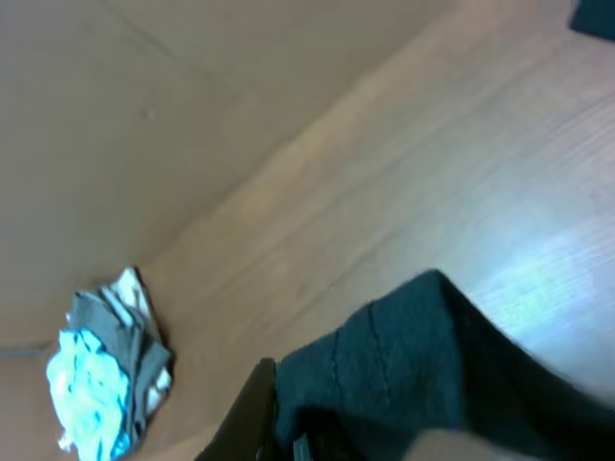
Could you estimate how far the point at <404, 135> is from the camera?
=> Somewhere near 616 millimetres.
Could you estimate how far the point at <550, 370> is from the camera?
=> Somewhere near 450 millimetres.
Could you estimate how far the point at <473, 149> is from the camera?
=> Somewhere near 555 millimetres.
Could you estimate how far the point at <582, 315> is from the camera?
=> Somewhere near 448 millimetres.
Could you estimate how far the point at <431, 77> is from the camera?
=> Somewhere near 616 millimetres.
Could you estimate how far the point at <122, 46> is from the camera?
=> Somewhere near 476 millimetres.
